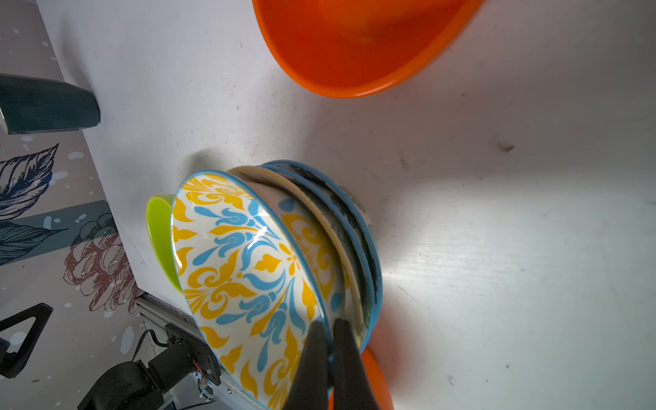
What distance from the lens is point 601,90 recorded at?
98mm

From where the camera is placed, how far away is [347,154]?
0.170 metres

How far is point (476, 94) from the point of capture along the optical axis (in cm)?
12.1

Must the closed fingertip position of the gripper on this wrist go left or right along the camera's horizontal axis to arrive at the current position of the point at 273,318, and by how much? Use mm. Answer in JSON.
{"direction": "left", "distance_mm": 38}

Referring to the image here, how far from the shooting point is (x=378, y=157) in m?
0.158

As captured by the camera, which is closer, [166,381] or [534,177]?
[534,177]

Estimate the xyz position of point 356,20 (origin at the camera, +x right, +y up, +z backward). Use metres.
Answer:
(0.016, 0.099, -0.133)

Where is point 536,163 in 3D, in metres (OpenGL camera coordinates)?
(0.104, 0.018, -0.115)

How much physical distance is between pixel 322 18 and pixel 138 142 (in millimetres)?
381

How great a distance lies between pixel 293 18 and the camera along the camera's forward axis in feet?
0.401

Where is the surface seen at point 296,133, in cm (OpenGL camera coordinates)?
(-2.6, 5.4, -19.1)

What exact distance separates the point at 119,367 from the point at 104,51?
478 mm

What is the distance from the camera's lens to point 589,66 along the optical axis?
0.098 meters

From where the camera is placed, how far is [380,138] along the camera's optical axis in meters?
0.154

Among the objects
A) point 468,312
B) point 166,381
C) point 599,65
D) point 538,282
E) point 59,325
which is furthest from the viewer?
point 59,325

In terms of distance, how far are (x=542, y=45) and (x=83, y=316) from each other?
903 millimetres

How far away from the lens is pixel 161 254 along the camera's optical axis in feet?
0.884

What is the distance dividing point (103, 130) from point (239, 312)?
1.680 ft

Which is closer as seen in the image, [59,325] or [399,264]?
[399,264]

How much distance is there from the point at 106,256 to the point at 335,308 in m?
0.785

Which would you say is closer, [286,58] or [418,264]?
[286,58]

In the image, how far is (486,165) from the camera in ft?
0.414

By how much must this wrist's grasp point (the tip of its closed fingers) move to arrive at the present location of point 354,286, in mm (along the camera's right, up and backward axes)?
(11, 17, -3)

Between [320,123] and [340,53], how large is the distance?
5.4 centimetres

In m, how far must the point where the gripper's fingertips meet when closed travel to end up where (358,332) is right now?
0.014

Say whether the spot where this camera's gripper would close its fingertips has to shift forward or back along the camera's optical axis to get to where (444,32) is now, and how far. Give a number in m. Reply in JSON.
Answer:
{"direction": "back", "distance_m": 0.019}

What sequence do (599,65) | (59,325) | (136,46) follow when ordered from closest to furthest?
1. (599,65)
2. (136,46)
3. (59,325)
